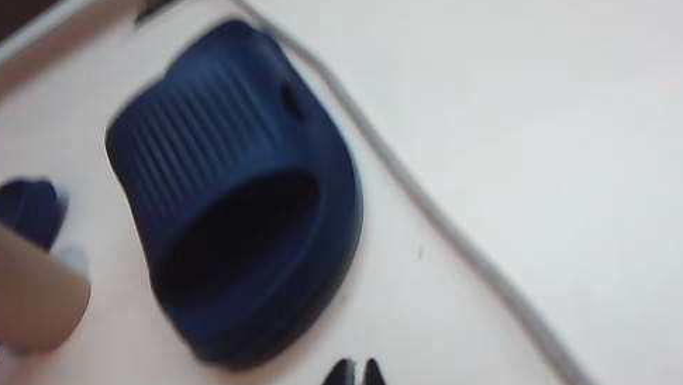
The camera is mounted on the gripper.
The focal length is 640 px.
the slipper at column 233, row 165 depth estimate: 29.9 cm
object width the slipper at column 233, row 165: 11.1 cm
